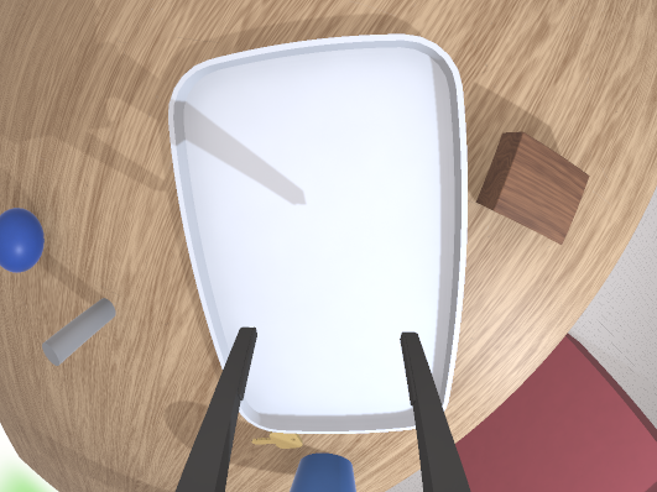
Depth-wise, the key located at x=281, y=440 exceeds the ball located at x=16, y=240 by 3 in.
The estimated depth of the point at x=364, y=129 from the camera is 6 in.
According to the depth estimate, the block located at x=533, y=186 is 5 in from the camera.
